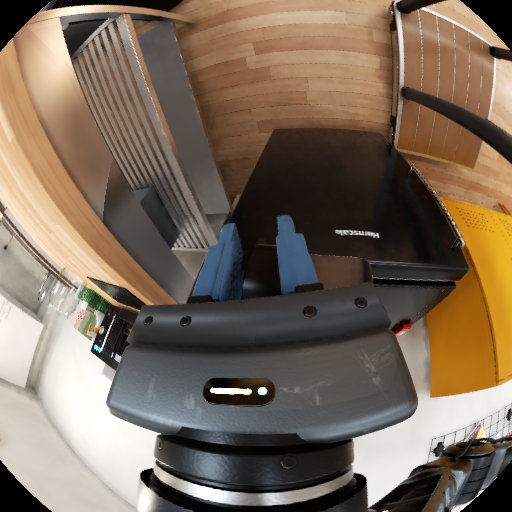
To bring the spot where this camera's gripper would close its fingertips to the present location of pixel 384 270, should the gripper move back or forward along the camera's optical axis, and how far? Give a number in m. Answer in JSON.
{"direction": "forward", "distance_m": 0.147}

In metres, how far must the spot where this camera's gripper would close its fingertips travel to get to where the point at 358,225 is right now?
0.288

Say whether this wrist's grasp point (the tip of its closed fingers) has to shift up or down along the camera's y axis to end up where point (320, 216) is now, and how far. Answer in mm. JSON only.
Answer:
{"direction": "up", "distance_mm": 65}

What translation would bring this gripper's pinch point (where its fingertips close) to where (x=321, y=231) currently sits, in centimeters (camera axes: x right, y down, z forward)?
(12.3, -3.0, 20.8)

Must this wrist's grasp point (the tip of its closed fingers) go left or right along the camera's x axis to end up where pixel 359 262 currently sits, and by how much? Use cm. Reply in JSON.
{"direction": "right", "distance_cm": 13.8}

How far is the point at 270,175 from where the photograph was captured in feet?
1.721

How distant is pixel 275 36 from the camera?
0.471 metres

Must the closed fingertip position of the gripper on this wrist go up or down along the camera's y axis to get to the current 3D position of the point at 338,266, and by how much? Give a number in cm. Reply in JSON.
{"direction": "down", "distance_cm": 3.0}

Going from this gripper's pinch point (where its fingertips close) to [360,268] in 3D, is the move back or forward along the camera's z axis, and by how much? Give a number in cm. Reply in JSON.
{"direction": "forward", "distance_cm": 8.3}

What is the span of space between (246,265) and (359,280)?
0.502 feet

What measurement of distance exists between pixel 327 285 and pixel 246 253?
0.403ft

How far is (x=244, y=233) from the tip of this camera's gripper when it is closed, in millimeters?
244

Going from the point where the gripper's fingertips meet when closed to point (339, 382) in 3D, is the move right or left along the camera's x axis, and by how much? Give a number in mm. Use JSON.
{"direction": "right", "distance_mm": 18}

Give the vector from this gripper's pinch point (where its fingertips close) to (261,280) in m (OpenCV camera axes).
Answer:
(0.002, 0.037, 0.017)

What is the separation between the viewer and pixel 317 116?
2.518 ft

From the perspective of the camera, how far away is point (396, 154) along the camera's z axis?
53.4 cm

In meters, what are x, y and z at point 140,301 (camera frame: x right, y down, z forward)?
(-0.365, 0.144, 0.539)

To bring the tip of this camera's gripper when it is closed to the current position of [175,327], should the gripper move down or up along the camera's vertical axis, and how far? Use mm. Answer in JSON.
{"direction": "down", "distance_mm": 42}

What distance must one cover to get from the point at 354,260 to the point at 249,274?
0.155m

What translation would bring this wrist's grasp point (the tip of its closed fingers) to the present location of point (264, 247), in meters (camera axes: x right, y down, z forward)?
(0.006, 0.008, 0.043)
